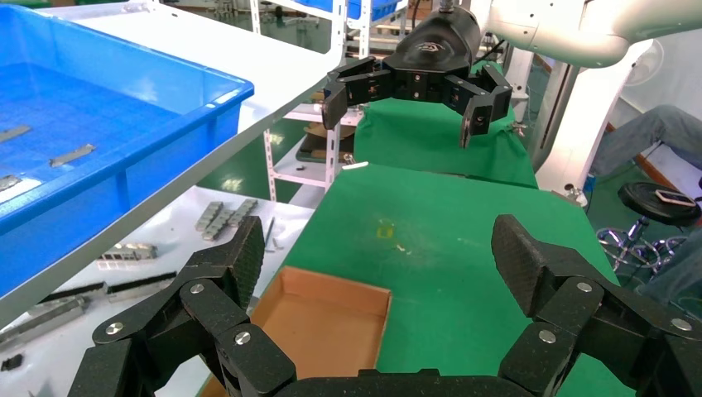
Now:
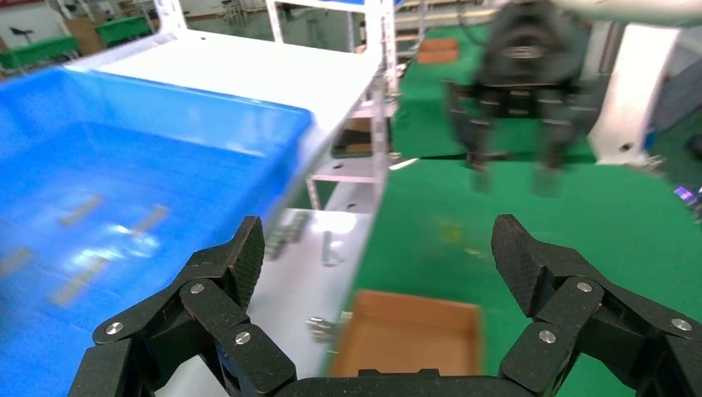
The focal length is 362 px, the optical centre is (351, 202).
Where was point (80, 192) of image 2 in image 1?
[7, 120]
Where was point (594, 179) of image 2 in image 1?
[528, 199]
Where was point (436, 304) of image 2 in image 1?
[354, 287]
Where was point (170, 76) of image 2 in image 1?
[132, 40]
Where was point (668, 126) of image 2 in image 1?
[606, 173]
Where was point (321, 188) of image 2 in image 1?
[282, 187]
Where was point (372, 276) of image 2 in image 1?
[303, 259]
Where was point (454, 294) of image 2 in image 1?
[376, 284]
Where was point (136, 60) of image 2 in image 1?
[99, 21]
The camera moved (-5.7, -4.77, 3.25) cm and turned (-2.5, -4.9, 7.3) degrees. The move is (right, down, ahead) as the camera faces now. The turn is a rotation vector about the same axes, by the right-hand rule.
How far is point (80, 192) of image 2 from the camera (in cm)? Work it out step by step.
Match in image 1: (7, 120)
Lens distortion: small
With the camera's turn undone = (7, 120) rotated by (2.5, 4.9, -7.3) degrees = (51, 150)
Parallax in y = 150 - 192 = -42 px
Pixels from centre = 150 - 202 = -52 px
Depth = (focal length * move down - pixels from centre * move ahead) / parallax = (362 * (-4.77) - (-52) * 3.25) / (-42) = (-1726.74 - (-169)) / (-42) = -1557.74 / (-42) = 37.1 cm
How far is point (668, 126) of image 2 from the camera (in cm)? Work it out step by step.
Match in image 1: (606, 173)
Lens distortion: small
With the camera's turn undone = (606, 173) rotated by (2.5, 4.9, -7.3) degrees = (650, 118)
Parallax in x = 650 - 668 = -18 px
Pixels from centre = 650 - 351 = 299 px
Depth = (focal length * move right - pixels from centre * move ahead) / parallax = (362 * (-5.7) - 299 * 3.25) / (-18) = (-2063.4 - 971.75) / (-18) = -3035.15 / (-18) = 168.6 cm
